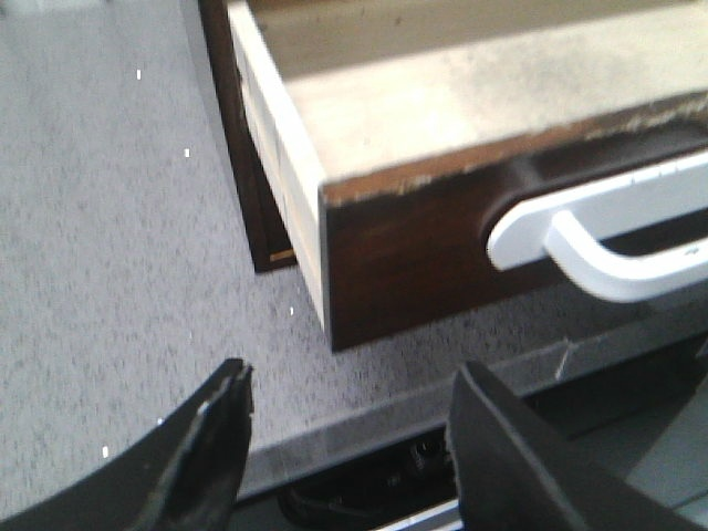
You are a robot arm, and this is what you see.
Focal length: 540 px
What lateral and vertical jog brings the TCP onto the line toward the white handle @ (559, 226)? No need to be exact.
3 inches to the right, then 1 inch up
Estimate how much forward motion is left before the fingertips draw level with the white handle @ (559, 226). No need to be exact.
approximately 3 inches
